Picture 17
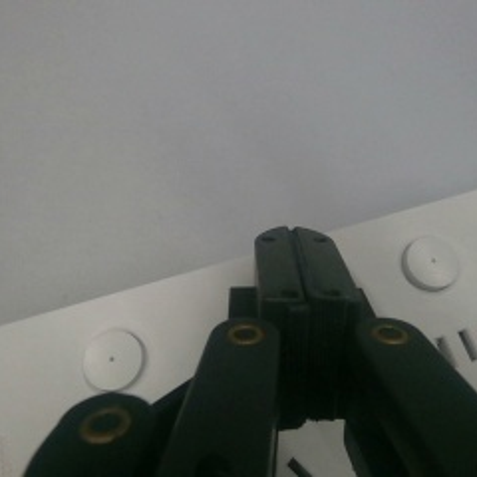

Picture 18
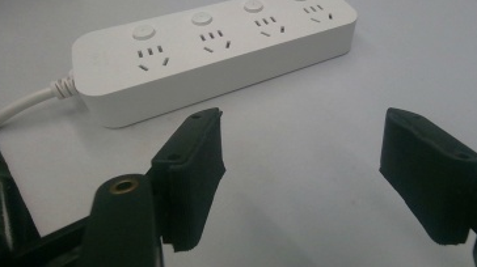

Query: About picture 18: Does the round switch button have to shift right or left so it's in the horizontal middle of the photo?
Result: Right.
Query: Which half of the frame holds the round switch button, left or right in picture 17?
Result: Right.
